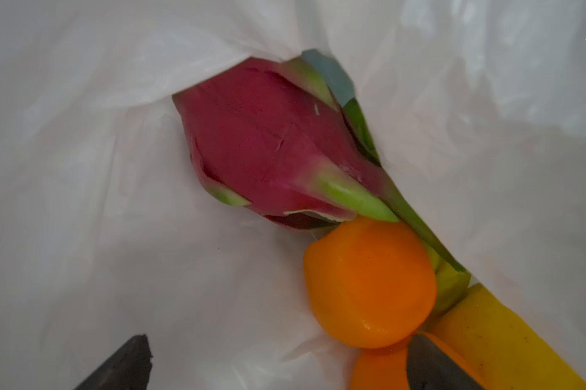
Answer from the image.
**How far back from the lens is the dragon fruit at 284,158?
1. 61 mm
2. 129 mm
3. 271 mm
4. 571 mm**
2. 129 mm

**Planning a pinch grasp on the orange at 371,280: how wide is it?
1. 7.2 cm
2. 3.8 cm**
1. 7.2 cm

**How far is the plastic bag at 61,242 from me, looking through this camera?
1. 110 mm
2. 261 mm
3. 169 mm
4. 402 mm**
3. 169 mm

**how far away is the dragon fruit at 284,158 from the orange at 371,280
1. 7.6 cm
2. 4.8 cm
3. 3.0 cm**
1. 7.6 cm

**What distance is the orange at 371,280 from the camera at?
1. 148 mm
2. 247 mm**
1. 148 mm

